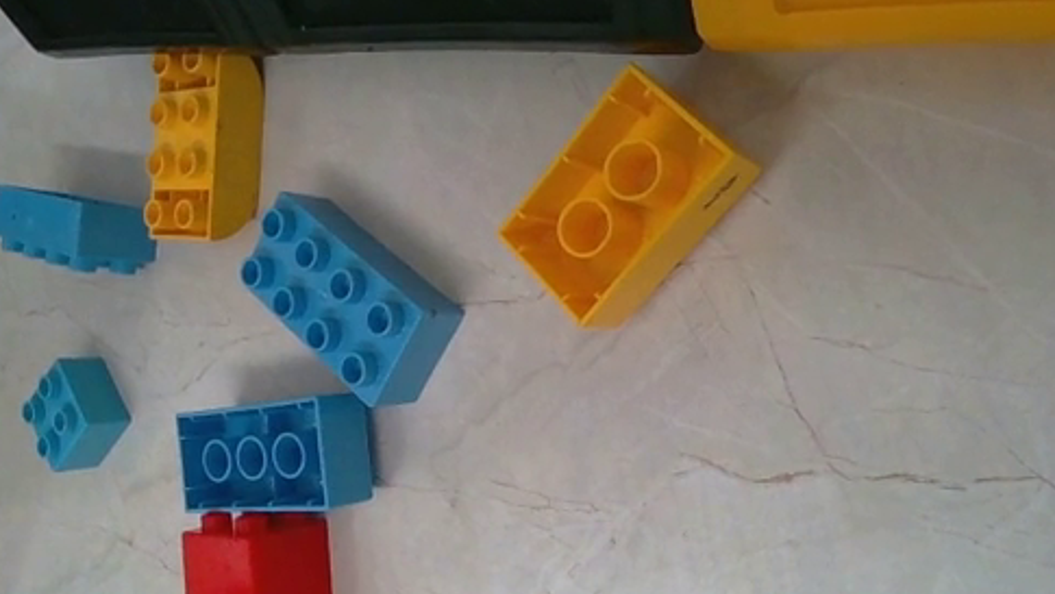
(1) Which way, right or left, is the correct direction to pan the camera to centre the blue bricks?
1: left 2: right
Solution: 1
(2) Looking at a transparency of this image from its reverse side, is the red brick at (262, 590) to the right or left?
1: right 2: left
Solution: 1
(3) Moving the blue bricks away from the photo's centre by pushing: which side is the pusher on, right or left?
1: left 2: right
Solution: 2
